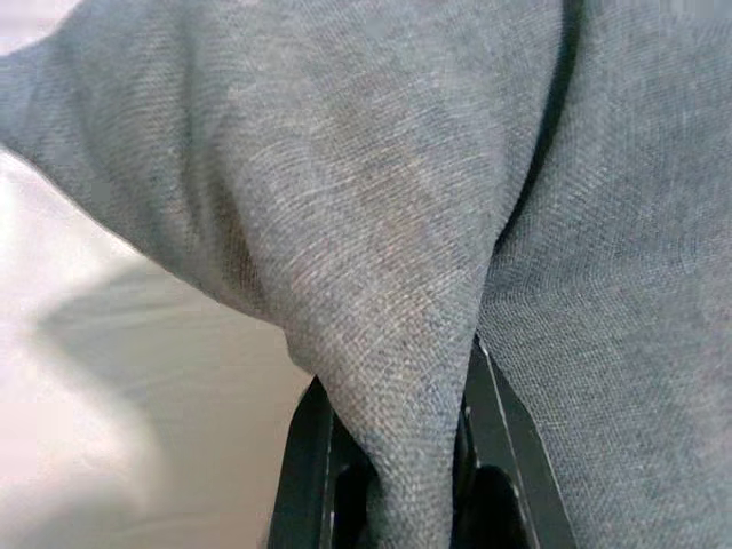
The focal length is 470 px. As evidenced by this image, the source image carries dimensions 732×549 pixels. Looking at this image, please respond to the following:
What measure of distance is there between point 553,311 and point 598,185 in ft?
0.09

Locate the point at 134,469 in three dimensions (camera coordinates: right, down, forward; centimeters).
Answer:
(-11.1, 9.2, 21.7)

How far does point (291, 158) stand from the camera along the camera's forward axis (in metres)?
0.07

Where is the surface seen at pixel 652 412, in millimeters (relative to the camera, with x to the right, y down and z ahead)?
(54, 27, 88)

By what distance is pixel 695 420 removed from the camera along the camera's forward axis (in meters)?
0.09

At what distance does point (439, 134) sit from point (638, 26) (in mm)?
55

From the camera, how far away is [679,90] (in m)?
0.10

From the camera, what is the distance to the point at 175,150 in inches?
3.35

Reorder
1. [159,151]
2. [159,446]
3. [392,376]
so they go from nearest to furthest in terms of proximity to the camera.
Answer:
[392,376], [159,151], [159,446]

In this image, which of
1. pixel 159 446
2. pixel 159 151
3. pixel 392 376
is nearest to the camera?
pixel 392 376

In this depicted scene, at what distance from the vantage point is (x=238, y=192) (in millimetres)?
73

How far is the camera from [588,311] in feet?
0.32

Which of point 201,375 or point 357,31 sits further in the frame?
point 201,375

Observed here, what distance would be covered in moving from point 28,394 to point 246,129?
244 millimetres

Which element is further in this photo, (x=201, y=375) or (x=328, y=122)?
(x=201, y=375)

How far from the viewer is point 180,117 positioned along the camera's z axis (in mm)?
84

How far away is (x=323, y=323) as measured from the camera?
0.210 ft

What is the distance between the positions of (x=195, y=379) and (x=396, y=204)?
0.672ft

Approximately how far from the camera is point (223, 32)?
0.268 feet

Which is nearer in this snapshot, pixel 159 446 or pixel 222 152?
pixel 222 152

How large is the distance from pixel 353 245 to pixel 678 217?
0.256ft

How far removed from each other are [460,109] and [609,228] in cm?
4.3

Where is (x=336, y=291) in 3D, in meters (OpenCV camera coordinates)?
(-0.005, 0.002, 0.065)
